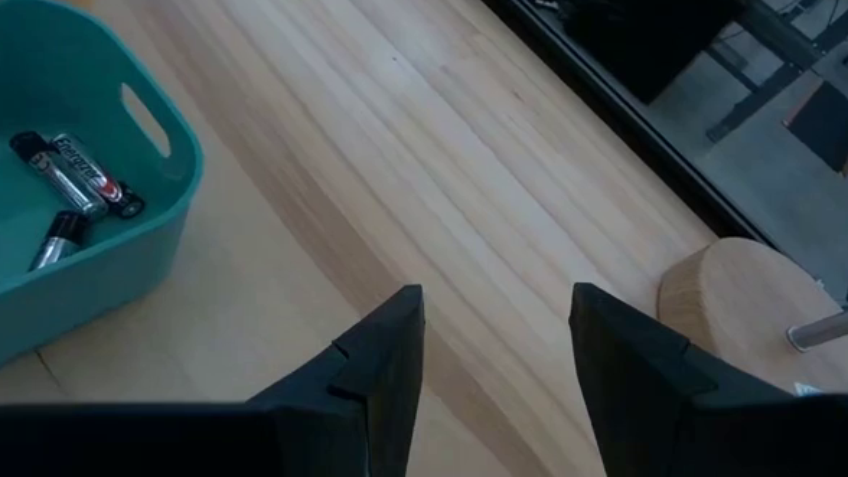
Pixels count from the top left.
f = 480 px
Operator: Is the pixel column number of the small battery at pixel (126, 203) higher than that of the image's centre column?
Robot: no
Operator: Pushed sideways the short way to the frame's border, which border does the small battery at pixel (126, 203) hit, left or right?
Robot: left
